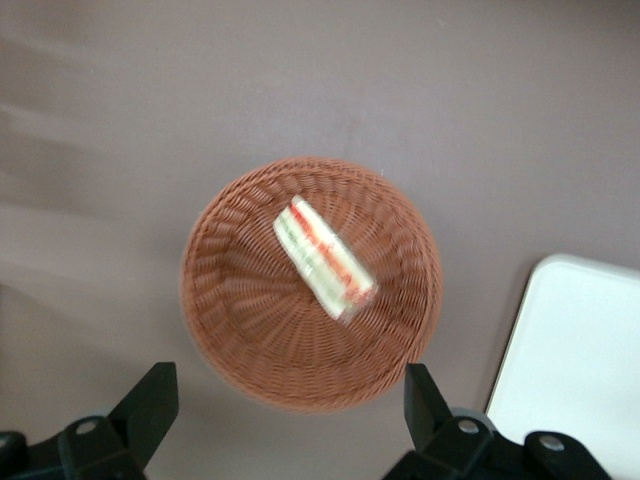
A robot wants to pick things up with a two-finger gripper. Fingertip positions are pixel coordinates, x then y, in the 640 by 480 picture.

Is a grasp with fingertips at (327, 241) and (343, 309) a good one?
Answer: No

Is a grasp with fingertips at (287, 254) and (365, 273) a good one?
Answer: No

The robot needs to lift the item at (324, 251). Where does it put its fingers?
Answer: [[295, 287], [358, 239]]

